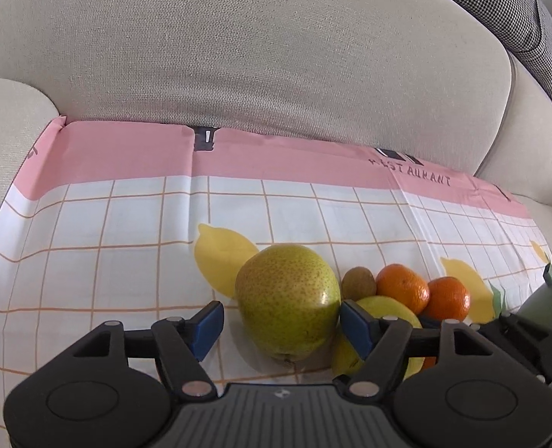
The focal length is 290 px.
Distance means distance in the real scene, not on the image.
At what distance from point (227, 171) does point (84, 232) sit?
0.141 meters

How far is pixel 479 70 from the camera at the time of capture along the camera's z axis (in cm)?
35.2

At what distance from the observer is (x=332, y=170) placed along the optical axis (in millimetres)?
306

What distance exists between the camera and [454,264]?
10.66 inches

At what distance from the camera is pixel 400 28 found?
297 mm

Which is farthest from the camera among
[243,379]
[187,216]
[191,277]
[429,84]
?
[429,84]

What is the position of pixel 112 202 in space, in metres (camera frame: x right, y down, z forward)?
(-0.140, -0.020, 0.215)

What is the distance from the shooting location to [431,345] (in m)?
0.085

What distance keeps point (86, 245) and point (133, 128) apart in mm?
162

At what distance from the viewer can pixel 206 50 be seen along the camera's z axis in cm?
27.7

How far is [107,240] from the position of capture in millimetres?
193

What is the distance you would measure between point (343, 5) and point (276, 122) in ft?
0.603

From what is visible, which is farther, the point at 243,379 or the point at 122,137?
the point at 122,137

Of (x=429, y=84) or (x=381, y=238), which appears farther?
(x=429, y=84)

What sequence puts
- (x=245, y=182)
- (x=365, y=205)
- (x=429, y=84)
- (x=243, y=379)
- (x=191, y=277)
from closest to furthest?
(x=243, y=379), (x=191, y=277), (x=245, y=182), (x=365, y=205), (x=429, y=84)

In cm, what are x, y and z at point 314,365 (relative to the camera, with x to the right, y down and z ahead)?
(2.6, 9.5, 17.5)

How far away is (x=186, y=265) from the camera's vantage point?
0.633ft

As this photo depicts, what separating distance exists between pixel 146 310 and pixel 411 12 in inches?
18.36

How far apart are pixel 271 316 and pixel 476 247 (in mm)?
318

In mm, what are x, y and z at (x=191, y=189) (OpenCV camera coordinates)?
(-73, -30, 239)

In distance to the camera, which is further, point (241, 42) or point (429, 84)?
point (429, 84)

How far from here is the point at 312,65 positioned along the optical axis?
313 mm

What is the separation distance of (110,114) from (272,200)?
24.2 centimetres
